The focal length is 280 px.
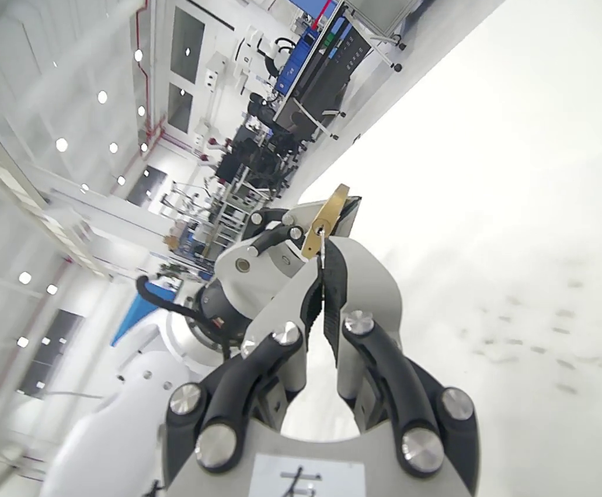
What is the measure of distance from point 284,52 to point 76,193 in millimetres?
3551

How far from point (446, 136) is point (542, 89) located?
0.09 m

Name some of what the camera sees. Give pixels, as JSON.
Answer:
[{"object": "thin silver key", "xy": [323, 242]}]

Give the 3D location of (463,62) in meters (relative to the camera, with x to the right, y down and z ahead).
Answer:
(0.193, -0.221, 0.318)

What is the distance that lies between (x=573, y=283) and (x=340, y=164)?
1.532 feet

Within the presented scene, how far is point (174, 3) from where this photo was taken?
172.43 inches

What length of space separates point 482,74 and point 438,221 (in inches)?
6.72

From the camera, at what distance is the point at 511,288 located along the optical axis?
0.558 feet

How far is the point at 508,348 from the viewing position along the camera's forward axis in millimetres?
158

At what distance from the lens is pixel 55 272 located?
532.1 cm

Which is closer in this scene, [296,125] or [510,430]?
[510,430]

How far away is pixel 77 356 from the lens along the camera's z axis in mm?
5283

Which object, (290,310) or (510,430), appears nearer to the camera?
(290,310)

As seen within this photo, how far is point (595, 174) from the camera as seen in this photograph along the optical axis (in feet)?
0.49

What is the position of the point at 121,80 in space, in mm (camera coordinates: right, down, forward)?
(-2896, -2724, 4442)

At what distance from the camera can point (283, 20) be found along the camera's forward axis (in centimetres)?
439.2

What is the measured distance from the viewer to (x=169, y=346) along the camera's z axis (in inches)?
9.24
